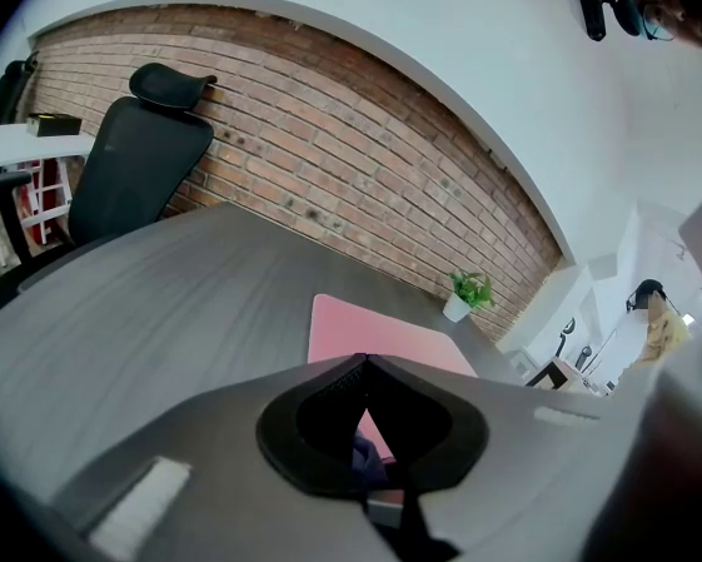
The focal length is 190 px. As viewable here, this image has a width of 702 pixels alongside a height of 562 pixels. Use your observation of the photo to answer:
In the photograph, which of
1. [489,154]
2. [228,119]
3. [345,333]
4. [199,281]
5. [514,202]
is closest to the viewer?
[199,281]

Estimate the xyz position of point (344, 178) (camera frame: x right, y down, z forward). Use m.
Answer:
(-0.026, -0.355, 0.598)

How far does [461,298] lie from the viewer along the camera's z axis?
67.7 centimetres

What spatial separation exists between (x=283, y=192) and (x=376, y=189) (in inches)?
12.96

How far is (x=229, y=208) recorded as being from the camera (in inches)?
21.61

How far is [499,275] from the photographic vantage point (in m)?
0.870

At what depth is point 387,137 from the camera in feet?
1.757

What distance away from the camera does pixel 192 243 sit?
0.321m

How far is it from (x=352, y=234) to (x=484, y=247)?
65.1 centimetres

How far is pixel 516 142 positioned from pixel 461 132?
8.48 inches

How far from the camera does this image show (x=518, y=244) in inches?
30.97

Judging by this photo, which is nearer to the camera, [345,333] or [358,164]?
[345,333]

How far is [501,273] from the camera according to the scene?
0.865 m

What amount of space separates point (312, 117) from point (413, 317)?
73.3 centimetres

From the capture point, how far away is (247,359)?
0.216 meters

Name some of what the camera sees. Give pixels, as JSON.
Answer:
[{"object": "table", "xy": [178, 289]}]

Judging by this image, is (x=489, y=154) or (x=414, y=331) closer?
(x=414, y=331)

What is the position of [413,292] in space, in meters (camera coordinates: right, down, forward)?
(0.262, 0.050, 0.766)
